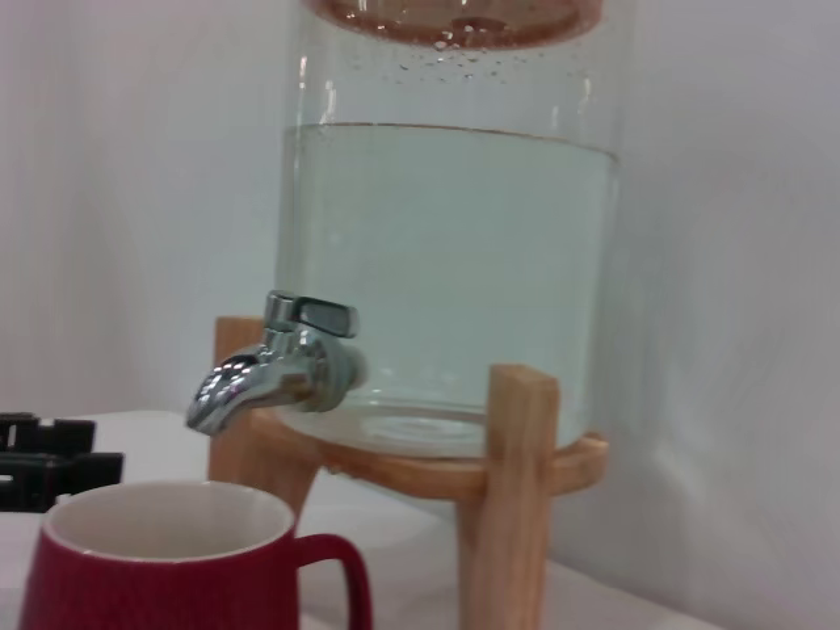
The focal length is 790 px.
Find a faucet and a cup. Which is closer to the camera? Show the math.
Faucet: pixel (273, 364), depth ~ 29.6 cm
Cup: pixel (172, 568), depth ~ 23.1 cm
Compare the depths: 23.1 < 29.6
Closer: cup
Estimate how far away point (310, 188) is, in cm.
32.2
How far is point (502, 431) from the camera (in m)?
0.29
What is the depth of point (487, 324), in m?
0.32
